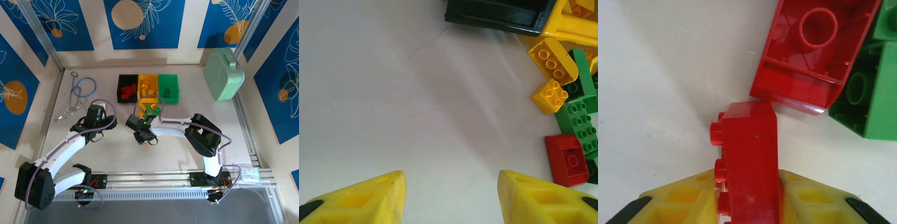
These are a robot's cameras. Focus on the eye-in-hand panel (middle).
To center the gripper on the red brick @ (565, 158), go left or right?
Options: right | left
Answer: right
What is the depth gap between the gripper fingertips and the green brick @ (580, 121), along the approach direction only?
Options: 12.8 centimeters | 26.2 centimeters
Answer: 12.8 centimeters
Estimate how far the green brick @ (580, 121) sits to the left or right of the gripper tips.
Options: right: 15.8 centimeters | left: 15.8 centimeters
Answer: right: 15.8 centimeters
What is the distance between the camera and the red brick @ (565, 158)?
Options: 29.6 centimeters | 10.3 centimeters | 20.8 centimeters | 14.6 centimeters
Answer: 20.8 centimeters
